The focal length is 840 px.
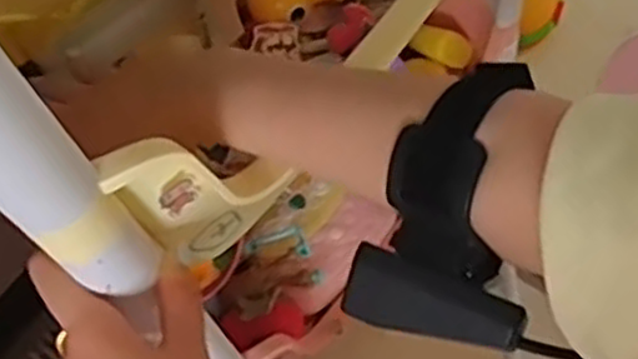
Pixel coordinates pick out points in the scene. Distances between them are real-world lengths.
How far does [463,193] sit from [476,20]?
16.82 inches

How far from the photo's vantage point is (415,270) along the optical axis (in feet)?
1.09

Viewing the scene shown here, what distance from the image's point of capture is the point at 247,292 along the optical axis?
2.117 feet

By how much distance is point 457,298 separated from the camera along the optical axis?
328mm

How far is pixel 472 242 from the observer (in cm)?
32.4

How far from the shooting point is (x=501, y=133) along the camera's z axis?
1.000 ft

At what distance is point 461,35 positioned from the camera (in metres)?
0.70

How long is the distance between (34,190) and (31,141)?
0.079ft

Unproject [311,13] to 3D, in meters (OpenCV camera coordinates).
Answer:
(-0.005, -0.109, 0.546)

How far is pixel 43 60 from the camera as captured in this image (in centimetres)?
53.1

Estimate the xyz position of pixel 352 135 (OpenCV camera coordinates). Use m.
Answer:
(0.014, -0.018, 0.342)

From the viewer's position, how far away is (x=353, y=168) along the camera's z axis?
1.143 ft

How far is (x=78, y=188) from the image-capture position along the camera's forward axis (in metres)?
0.29

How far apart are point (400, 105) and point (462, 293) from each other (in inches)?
3.00

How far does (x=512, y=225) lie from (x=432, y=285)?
44 mm

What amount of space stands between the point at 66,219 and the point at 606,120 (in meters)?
0.19

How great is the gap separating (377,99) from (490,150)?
5.3cm

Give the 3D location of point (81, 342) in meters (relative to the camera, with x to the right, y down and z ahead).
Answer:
(-0.096, 0.065, 0.354)
